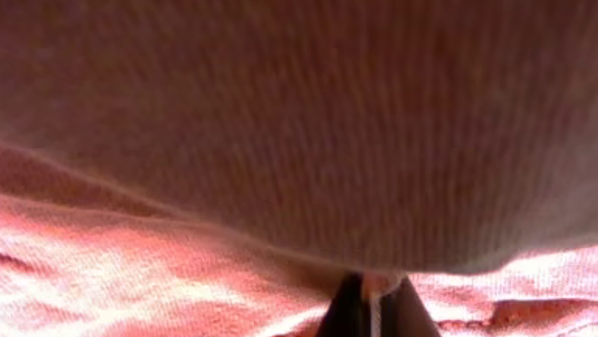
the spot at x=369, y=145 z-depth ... 7 centimetres
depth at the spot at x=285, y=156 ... 8 centimetres
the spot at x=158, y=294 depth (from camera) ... 10 centimetres
